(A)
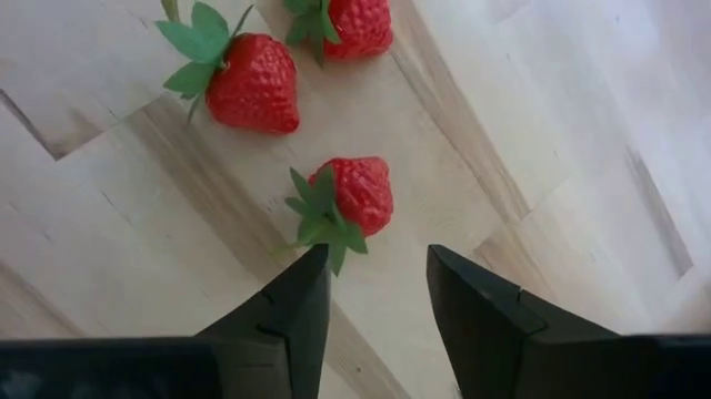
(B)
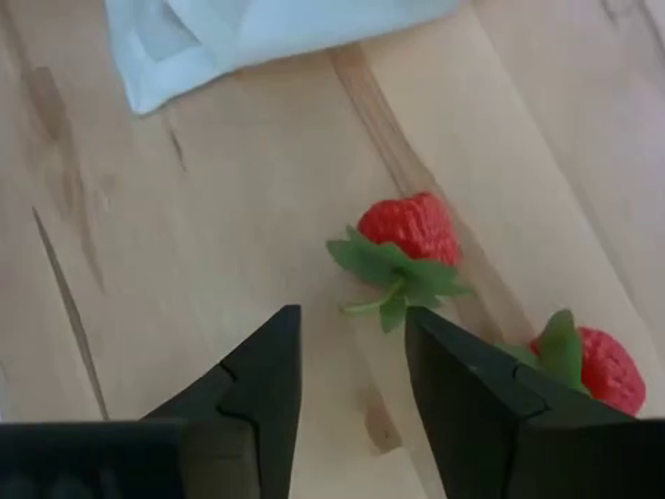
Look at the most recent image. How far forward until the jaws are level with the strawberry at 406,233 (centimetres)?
Depth-wise, along the approach, the strawberry at 406,233 lies in front of the fingers by 2.7cm.

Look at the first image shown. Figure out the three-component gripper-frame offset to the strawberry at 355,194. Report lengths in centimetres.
For the tool tip to get to the strawberry at 355,194, move it 1.0cm left, 1.1cm up and 2.8cm forward.

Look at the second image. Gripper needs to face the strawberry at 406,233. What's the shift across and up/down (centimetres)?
For the TCP to aim directly at the strawberry at 406,233, the required in-plane correction is 1.3cm right and 1.4cm up.

